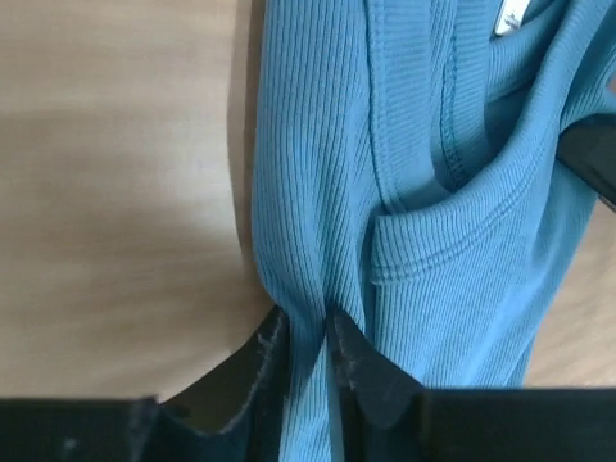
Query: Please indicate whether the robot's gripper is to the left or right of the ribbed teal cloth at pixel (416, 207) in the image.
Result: left
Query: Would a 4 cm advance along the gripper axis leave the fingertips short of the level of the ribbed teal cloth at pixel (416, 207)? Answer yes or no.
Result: no
